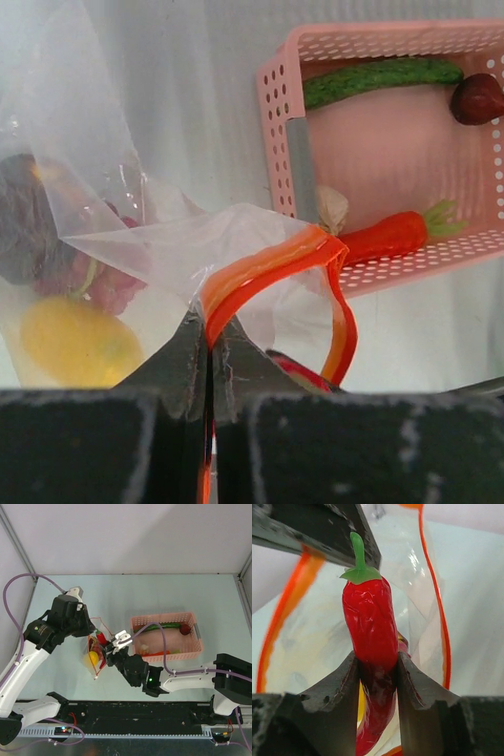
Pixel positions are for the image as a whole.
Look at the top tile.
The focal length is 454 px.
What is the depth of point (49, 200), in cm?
33.6
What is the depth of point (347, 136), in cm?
44.2
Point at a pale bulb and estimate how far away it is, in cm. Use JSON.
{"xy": [331, 206], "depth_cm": 39.6}
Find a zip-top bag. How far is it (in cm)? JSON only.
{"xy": [74, 211], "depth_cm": 33.9}
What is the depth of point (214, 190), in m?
0.40
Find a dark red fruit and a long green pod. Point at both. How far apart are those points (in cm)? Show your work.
Dark red fruit: pixel (482, 100), depth ≈ 45.1 cm
Long green pod: pixel (377, 77), depth ≈ 41.7 cm
Gap across the image ≈ 11.8 cm
Depth gap = 45.1 - 41.7 = 3.4 cm
Distance = sqrt(gap across the image^2 + depth gap^2) = sqrt(11.8^2 + 3.4^2) = 12.3 cm
